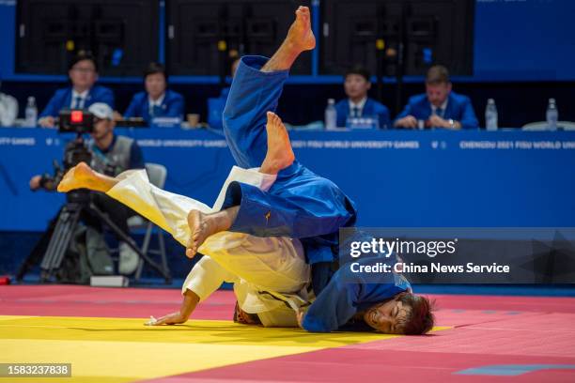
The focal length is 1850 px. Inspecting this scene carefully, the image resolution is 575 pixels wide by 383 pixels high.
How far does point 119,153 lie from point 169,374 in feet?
30.7

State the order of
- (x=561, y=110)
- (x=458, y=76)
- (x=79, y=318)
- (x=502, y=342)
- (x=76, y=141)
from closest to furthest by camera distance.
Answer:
(x=502, y=342), (x=79, y=318), (x=76, y=141), (x=458, y=76), (x=561, y=110)

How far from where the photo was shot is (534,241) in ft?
43.5

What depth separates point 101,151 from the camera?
15500 millimetres

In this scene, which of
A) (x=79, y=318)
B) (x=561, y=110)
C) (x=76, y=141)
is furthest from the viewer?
(x=561, y=110)

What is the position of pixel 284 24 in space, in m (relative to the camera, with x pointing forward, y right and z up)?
(17.31, -0.03, 1.56)

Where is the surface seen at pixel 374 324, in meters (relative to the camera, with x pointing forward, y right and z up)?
(8.48, 0.40, -0.61)

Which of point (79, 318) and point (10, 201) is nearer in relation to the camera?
point (79, 318)

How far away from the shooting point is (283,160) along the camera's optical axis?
27.6ft

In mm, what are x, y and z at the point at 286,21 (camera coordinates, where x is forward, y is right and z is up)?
(17309, -13, 1596)

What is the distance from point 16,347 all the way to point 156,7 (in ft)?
36.1

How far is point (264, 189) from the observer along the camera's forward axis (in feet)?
27.2

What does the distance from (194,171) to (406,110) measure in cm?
221

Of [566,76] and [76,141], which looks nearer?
[76,141]

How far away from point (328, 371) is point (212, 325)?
3.07m

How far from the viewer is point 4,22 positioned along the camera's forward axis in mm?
20159

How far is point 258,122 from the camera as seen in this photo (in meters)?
9.16

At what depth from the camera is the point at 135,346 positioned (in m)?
7.20

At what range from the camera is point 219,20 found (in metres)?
17.5

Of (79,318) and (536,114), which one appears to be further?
(536,114)

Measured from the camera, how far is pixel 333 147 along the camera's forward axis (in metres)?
15.4

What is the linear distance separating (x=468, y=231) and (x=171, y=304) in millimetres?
3413

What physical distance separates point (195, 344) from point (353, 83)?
941 centimetres
